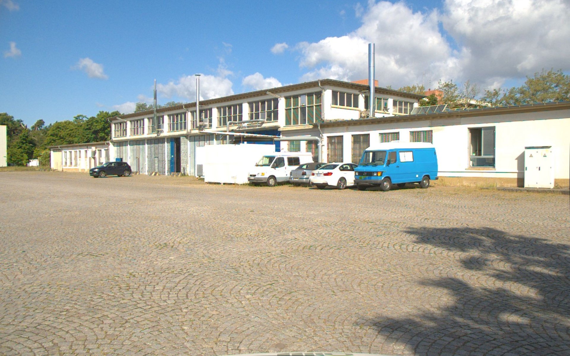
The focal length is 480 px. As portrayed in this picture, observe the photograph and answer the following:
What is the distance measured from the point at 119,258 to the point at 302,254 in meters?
3.06

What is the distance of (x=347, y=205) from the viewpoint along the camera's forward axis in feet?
53.7

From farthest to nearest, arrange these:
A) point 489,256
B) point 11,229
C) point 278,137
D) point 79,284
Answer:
1. point 278,137
2. point 11,229
3. point 489,256
4. point 79,284

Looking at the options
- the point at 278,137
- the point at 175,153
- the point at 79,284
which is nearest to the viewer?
the point at 79,284

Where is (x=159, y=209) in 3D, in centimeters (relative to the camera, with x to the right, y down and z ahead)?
(-410, 104, 1508)

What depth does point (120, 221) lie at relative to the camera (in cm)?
1201

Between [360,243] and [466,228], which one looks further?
[466,228]

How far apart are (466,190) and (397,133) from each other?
27.9ft

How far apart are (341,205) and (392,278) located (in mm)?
9691

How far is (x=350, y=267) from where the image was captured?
7.49m

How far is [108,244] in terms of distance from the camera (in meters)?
8.76

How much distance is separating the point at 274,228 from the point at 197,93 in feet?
128

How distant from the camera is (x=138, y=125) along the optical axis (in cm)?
6005

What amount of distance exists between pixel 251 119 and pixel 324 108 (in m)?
9.76

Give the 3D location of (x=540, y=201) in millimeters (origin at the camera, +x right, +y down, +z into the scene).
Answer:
(9657, 972, 18488)

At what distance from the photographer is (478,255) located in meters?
8.49

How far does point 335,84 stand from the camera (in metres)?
36.6

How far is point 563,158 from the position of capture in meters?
24.0

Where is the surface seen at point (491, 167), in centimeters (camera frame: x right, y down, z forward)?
(1122, -39, 2670)

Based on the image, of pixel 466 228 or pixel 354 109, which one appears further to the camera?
pixel 354 109

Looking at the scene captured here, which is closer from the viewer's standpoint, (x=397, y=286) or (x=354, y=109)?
(x=397, y=286)

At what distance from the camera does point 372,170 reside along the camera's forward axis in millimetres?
24367

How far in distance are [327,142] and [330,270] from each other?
29.0 meters
